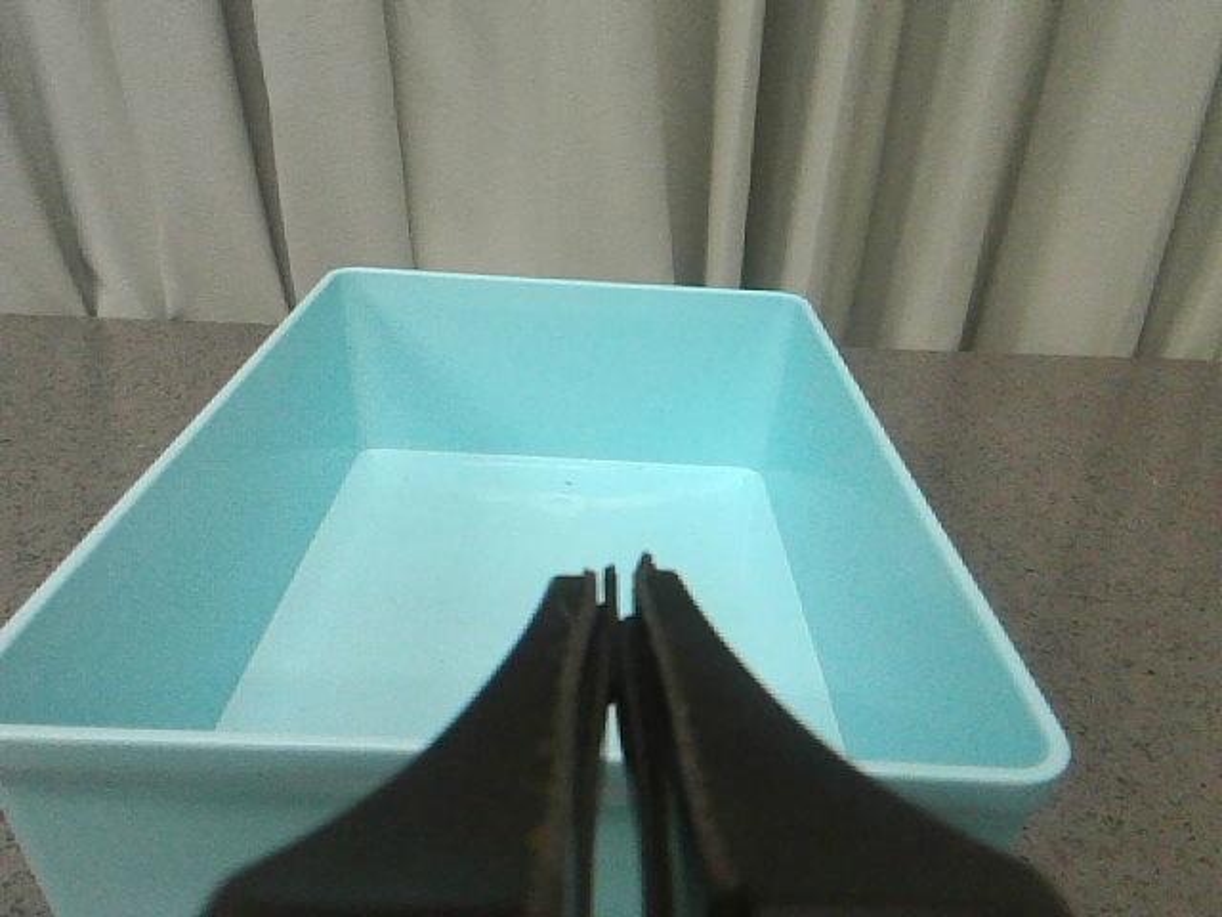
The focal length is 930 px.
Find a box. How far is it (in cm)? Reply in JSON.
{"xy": [434, 444], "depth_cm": 50.6}
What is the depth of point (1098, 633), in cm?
40.7
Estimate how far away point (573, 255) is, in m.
0.661
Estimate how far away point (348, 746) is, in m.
0.191
